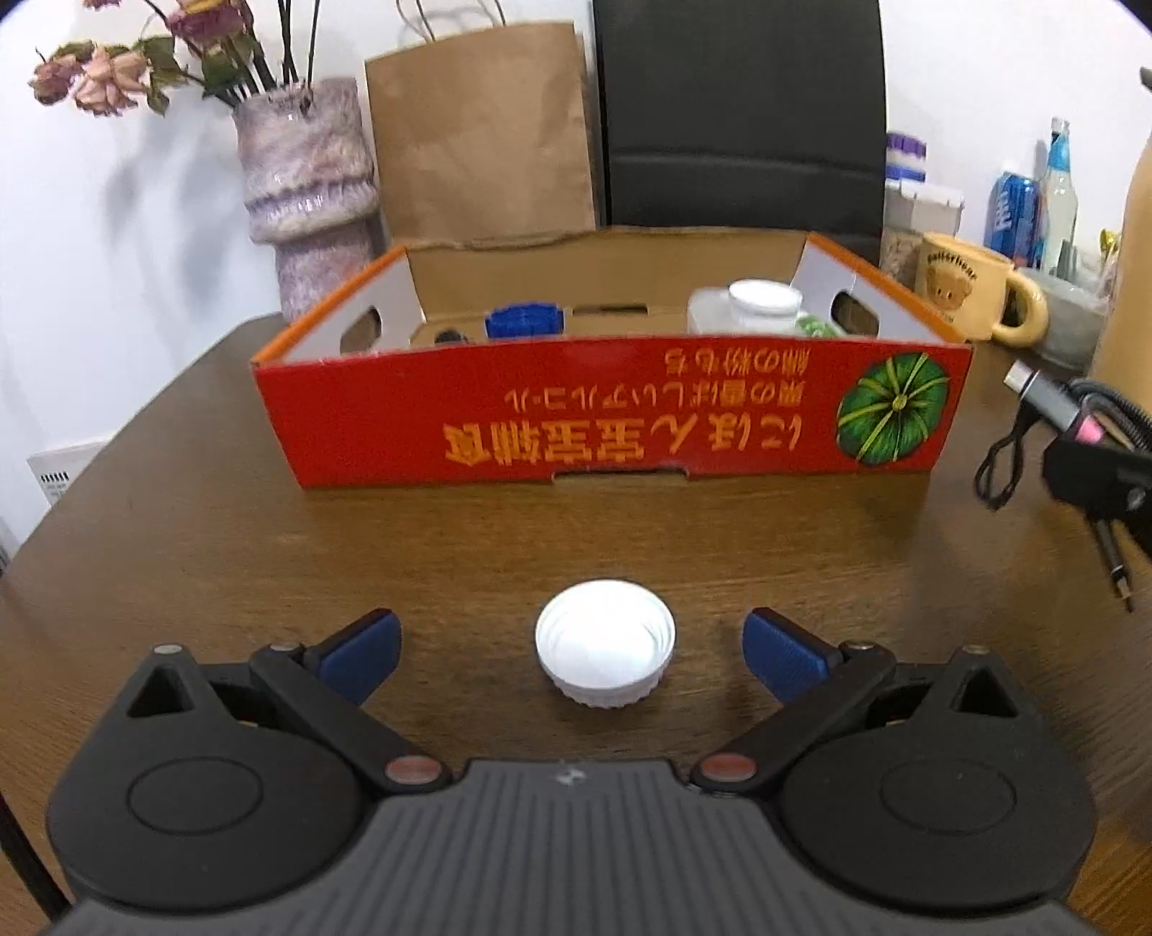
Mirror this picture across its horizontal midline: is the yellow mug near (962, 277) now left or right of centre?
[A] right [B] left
[A] right
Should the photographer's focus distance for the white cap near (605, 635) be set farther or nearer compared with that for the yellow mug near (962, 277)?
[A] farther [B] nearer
[B] nearer
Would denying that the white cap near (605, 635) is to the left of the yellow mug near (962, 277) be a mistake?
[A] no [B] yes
[B] yes
